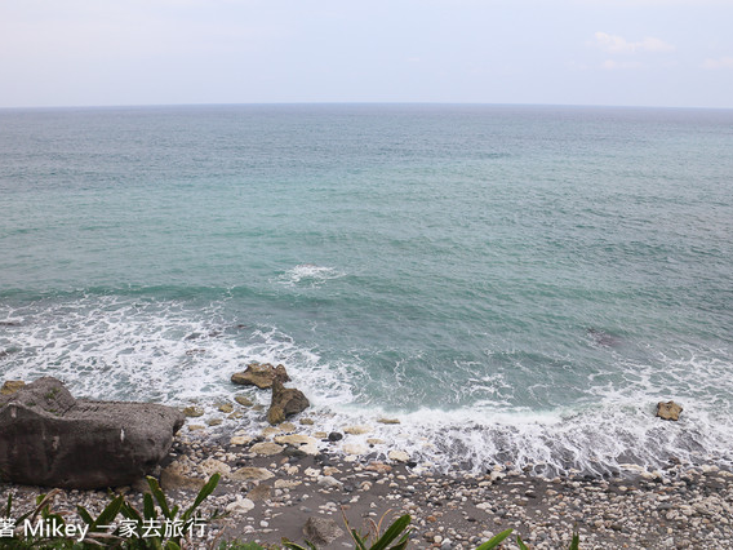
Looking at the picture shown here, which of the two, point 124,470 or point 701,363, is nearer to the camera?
point 124,470

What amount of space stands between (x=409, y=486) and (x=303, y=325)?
48.4 feet

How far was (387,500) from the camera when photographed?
59.1ft

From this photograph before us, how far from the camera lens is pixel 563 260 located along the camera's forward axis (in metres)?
41.3

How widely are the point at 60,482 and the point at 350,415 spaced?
36.7 ft

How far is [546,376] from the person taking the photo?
87.5ft

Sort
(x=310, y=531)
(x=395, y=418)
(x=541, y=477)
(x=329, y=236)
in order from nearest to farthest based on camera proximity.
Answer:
(x=310, y=531), (x=541, y=477), (x=395, y=418), (x=329, y=236)

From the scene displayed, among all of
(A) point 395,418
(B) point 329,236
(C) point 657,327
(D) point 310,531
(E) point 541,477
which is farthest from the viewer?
(B) point 329,236

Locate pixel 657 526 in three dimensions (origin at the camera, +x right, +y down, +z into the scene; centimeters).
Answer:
(930, 801, 1661)

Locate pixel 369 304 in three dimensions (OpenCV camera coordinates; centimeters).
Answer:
(23, 189, 3435)

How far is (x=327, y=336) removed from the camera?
3070cm

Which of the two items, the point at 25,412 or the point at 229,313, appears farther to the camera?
the point at 229,313

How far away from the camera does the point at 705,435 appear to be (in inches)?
865

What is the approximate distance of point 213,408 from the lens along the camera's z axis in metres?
24.0

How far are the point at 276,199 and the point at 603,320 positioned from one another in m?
39.6

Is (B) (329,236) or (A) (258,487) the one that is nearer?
(A) (258,487)

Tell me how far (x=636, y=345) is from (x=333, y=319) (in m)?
17.5

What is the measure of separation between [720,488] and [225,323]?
83.7 ft

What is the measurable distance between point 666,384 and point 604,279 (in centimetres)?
1302

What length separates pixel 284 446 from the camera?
21.2m

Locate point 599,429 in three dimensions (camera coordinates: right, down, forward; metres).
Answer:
(10.06, 6.65, 22.50)

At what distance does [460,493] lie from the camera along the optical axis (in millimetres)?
18338

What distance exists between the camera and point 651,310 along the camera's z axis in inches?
1289
